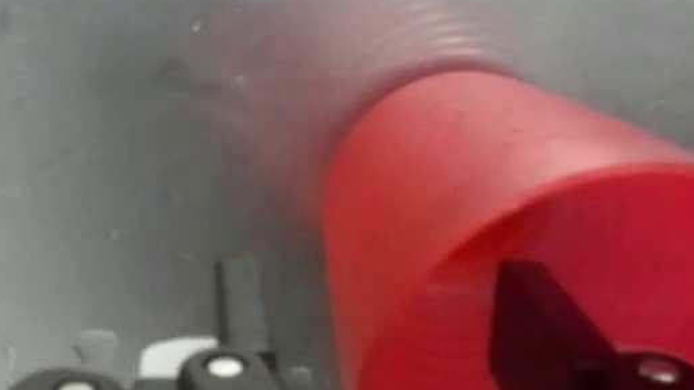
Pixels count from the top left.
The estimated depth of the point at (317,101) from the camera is 23.0 centimeters.
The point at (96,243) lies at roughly 23.4 centimeters from the camera.
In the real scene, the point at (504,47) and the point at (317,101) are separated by 4.4 centimeters, point to point.
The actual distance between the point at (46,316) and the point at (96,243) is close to 2.4 centimeters.
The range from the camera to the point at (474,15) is 22.8 centimeters.
